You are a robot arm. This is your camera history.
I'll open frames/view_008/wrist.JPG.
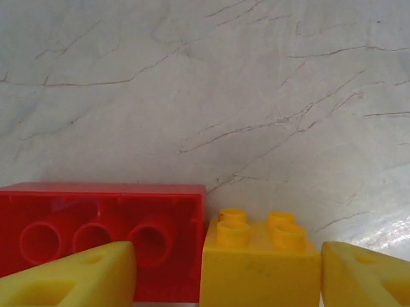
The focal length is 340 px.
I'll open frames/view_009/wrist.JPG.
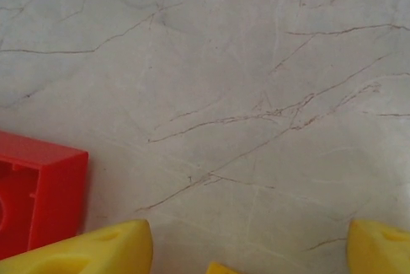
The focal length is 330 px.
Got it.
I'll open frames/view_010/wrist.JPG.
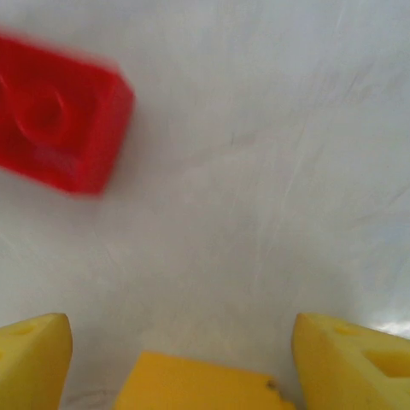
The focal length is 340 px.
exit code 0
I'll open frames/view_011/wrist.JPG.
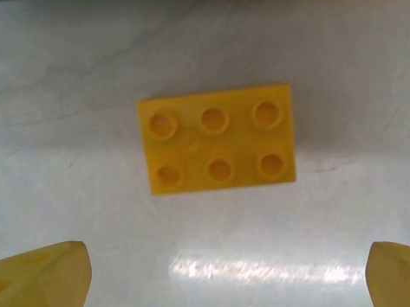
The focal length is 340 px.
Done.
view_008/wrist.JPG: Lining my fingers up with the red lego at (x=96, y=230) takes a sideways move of four centimetres to the left.
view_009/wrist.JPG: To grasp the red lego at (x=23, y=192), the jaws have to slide left.
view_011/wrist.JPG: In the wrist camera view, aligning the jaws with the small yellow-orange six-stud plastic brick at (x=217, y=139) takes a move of zero centimetres to the left and two centimetres up.
